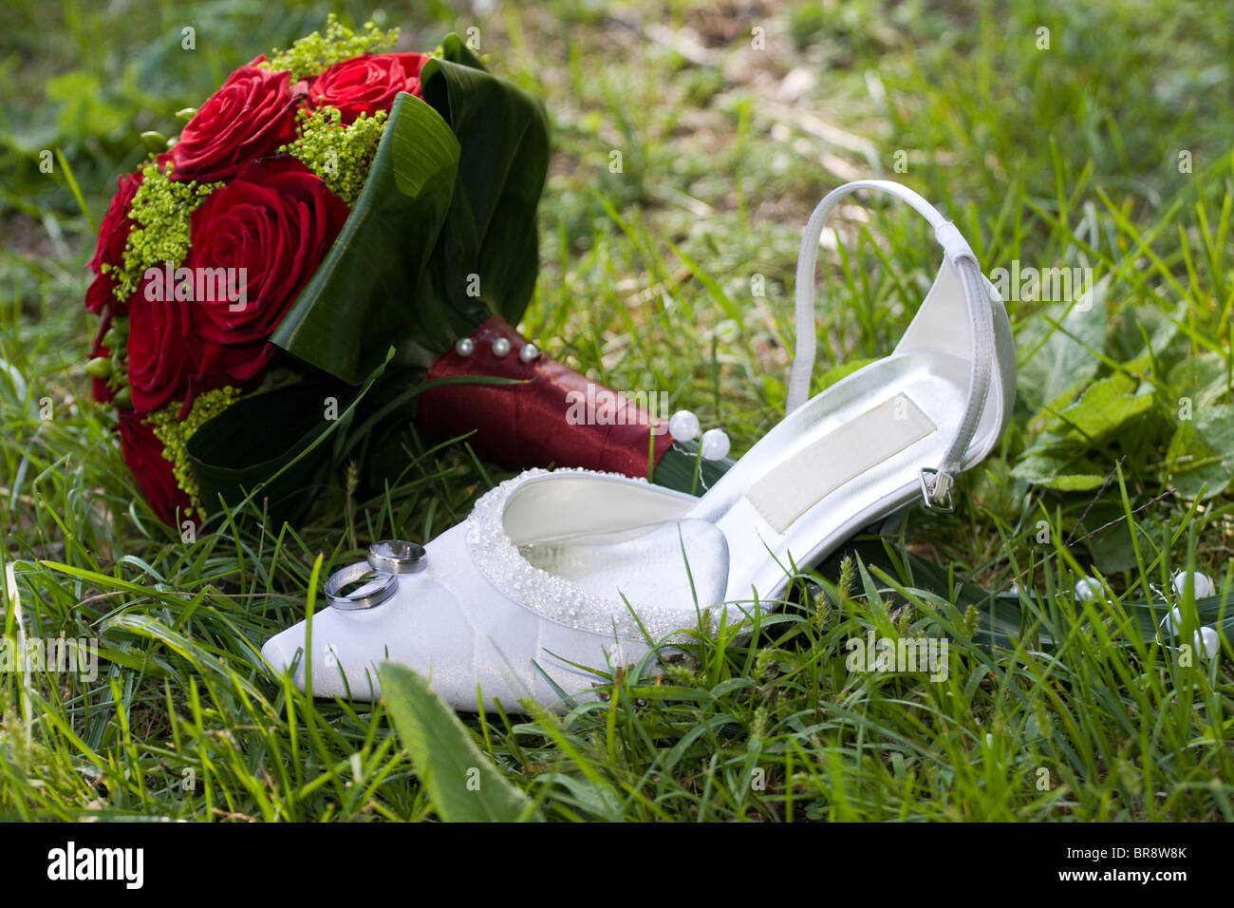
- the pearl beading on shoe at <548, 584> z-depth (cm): 49.1
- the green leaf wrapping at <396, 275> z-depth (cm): 52.5
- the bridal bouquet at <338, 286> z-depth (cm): 50.1
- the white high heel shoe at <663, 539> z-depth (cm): 53.9
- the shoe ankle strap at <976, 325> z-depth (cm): 48.2
